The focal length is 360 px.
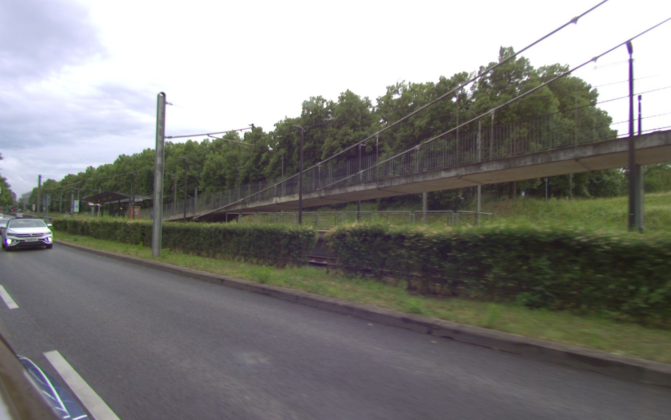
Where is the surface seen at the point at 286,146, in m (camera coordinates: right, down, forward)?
(-8.60, -10.93, 62.26)

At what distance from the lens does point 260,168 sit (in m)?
60.5

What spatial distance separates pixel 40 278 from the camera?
9304 millimetres

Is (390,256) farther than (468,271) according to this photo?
Yes

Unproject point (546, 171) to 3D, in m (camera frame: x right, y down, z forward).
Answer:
(7.57, -1.35, 12.84)

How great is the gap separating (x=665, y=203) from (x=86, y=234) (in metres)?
47.5

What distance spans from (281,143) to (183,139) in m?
45.2

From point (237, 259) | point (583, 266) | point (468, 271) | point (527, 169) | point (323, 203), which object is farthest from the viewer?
point (323, 203)

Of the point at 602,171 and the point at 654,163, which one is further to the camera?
the point at 602,171

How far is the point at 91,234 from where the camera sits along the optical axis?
2369 centimetres

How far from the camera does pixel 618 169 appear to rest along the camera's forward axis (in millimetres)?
12881

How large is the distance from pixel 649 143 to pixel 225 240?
12980 mm

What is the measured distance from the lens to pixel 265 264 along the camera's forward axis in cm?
1184

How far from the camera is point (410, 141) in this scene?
41.4m

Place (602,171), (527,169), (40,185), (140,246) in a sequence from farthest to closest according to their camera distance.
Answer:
1. (40,185)
2. (140,246)
3. (602,171)
4. (527,169)

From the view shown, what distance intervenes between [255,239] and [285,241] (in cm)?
132

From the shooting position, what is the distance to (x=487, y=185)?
15.5 m

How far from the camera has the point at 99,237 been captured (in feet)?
72.9

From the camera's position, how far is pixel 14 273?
10.5m

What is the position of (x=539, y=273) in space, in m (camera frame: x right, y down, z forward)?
(3.32, 1.01, 5.81)

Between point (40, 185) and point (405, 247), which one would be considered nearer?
point (405, 247)

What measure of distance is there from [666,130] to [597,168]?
3.02 meters

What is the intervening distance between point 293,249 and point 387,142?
38545 mm
